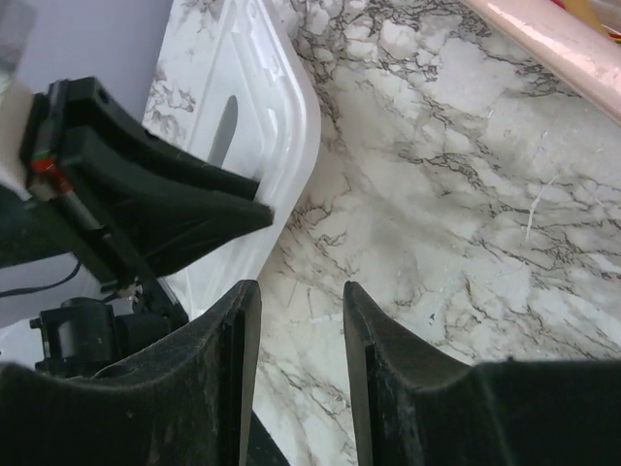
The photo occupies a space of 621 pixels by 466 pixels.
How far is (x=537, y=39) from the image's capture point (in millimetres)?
111

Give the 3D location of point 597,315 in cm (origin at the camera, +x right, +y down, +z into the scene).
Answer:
(15.3, 4.4, 22.1)

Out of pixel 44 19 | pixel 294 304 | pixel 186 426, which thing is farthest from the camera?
pixel 44 19

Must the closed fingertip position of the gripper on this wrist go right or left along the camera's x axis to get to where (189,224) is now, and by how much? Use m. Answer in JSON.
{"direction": "left", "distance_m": 0.065}

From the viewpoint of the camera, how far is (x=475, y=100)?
10.61 inches

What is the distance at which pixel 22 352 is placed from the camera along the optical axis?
0.415 meters

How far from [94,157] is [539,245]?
239 mm

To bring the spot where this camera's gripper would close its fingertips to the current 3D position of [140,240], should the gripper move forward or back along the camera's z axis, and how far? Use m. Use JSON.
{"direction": "forward", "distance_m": 0.081}

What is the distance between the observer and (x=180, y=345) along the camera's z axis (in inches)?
3.45

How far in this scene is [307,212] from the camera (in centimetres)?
37.5

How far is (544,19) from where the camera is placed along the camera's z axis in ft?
0.360

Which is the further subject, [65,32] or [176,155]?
[65,32]

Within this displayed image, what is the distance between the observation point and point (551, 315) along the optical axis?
0.777ft

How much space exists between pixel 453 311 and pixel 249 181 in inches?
6.24

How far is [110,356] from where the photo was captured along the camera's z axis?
44.9 centimetres

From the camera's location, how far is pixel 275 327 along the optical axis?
1.327 feet

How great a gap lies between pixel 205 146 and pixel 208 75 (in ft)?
0.265

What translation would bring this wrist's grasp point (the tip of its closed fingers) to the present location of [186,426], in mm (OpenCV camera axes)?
(-17, 12, -80)

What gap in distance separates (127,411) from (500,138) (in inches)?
10.39

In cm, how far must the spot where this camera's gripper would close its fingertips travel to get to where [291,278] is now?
24.1

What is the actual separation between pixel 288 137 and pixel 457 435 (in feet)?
0.729

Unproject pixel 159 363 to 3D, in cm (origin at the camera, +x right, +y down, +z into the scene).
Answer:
(-2.8, 2.4, 7.7)

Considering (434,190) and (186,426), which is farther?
(434,190)

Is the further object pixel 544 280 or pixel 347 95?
pixel 347 95

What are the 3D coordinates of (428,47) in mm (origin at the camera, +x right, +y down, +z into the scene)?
(83, -130, 294)

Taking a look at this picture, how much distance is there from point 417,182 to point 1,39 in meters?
0.240

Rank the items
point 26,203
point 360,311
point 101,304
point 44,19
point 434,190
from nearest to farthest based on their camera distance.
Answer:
point 360,311 → point 26,203 → point 434,190 → point 101,304 → point 44,19
